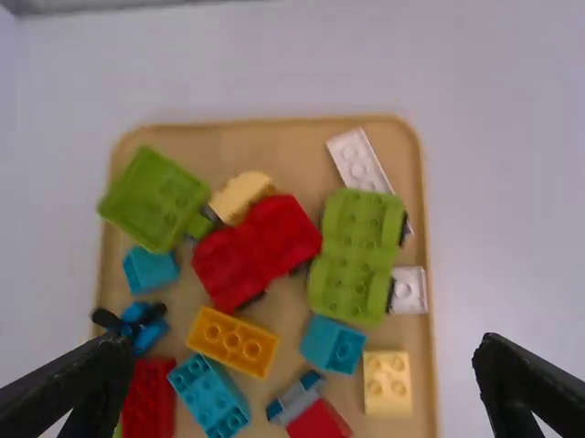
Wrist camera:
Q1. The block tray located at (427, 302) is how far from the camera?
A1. About 26.6cm

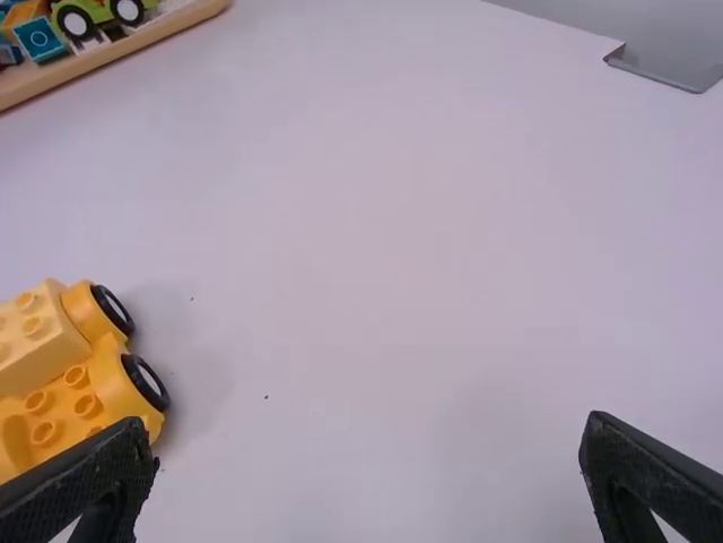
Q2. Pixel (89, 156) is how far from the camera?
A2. About 31.5cm

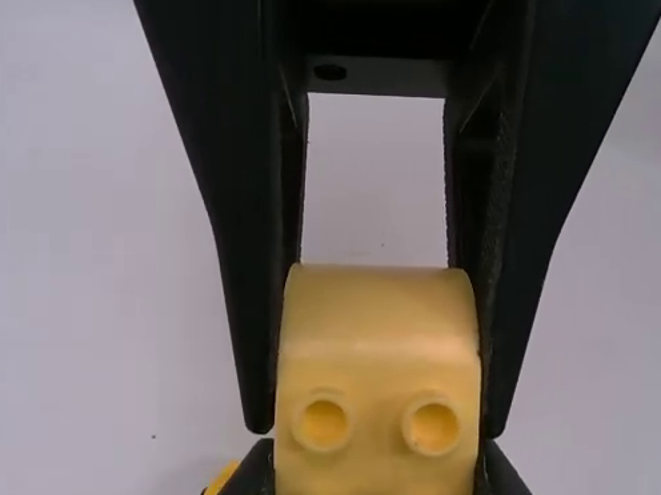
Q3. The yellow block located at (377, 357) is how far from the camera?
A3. About 7.9cm

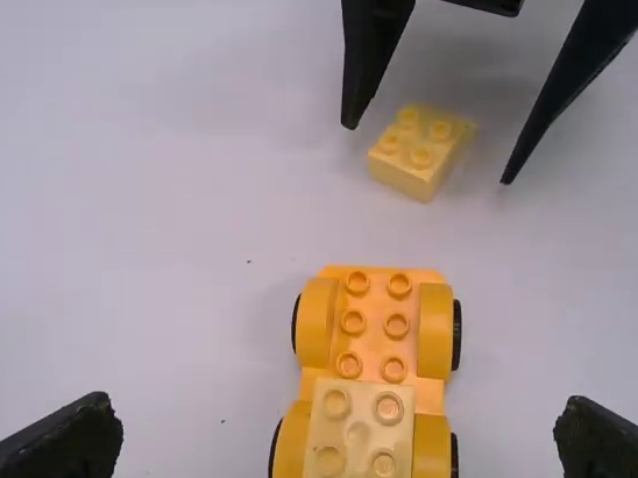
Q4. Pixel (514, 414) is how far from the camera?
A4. About 16.2cm

